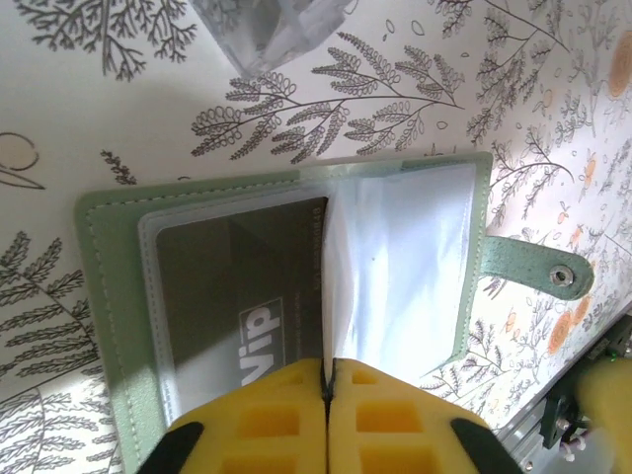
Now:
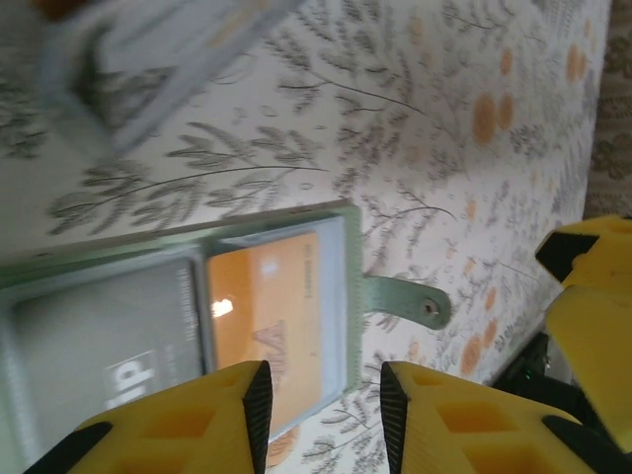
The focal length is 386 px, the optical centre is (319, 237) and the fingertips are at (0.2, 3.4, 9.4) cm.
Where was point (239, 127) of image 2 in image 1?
[387, 45]
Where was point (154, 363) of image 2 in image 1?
[282, 312]
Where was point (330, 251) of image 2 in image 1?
[457, 203]
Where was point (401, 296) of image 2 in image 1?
[524, 260]
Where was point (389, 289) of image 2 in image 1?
[510, 252]
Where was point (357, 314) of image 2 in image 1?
[473, 277]
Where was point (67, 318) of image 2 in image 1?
[209, 253]
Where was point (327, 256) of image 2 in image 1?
[454, 209]
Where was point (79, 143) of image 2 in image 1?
[229, 46]
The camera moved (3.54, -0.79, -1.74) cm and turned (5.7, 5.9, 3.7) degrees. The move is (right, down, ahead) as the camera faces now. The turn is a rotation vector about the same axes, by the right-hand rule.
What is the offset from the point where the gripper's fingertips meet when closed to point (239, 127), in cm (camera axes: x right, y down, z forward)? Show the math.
Match in image 1: (387, 45)
Lens distortion: small
With the camera's turn undone = (387, 45) rotated by (-5.7, -5.9, -3.7) degrees = (334, 90)
Disparity in x = 334 - 239 = 95 px
Pixels from centre = 334 - 319 = 15 px
Depth = (focal length × move right - pixels from centre × move ahead) / disparity = (386 × 3.54 - 15 × (-1.74)) / 95 = (1366.44 - (-26.1)) / 95 = 1392.54 / 95 = 14.7 cm
Right of the camera = (x - centre x) × depth / focal length = (239 - 319) × 14.7 / 386 = -3.0 cm
Down from the camera = (y - centre y) × depth / focal length = (127 - 237) × 14.7 / 386 = -4.2 cm
From the fingertips = (right, down, depth) - fingertips = (-3.0, -4.2, 14.7) - (0.2, 3.4, 9.4) = (-3.2, -7.6, 5.3) cm
Between the fingers? no
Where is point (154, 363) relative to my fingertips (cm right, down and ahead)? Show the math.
Match in image 1: (282, 312)
Lens distortion: small
With the camera's turn undone = (282, 312) rotated by (-5.7, -5.9, -3.7) degrees = (246, 358)
Disparity in x = 246 - 154 = 92 px
Pixels from centre = 246 - 319 = -73 px
Depth = (focal length × move right - pixels from centre × move ahead) / disparity = (386 × 3.54 - (-73) × (-1.74)) / 92 = (1366.44 - 127.02) / 92 = 1239.42 / 92 = 13.5 cm
Right of the camera = (x - centre x) × depth / focal length = (154 - 319) × 13.5 / 386 = -5.8 cm
Down from the camera = (y - centre y) × depth / focal length = (363 - 237) × 13.5 / 386 = 4.4 cm
From the fingertips = (right, down, depth) - fingertips = (-5.8, 4.4, 13.5) - (0.2, 3.4, 9.4) = (-6.0, 1.0, 4.1) cm
Between the fingers? no
